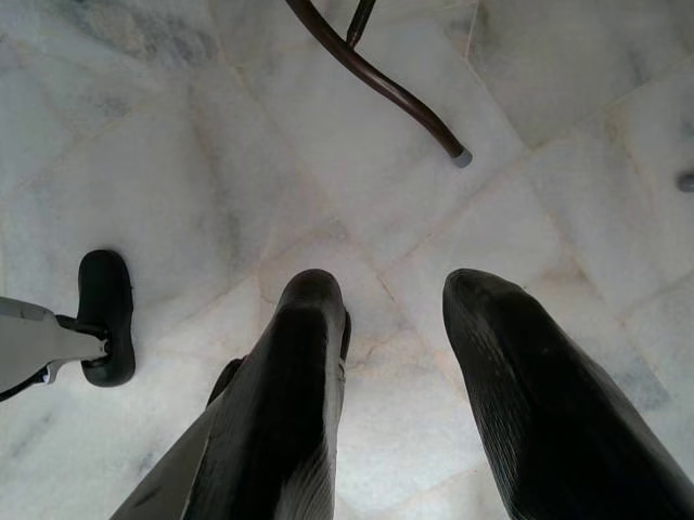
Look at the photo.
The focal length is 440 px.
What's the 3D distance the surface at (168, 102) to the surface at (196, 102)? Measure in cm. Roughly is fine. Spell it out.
four centimetres
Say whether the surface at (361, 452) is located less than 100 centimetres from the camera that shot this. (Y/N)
Y
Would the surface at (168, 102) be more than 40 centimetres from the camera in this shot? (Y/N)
Y
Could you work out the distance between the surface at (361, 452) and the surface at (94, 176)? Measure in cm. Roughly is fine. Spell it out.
fifty-seven centimetres
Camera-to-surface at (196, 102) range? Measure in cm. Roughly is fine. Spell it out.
sixty-five centimetres
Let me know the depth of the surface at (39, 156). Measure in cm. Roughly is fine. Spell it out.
sixty-five centimetres
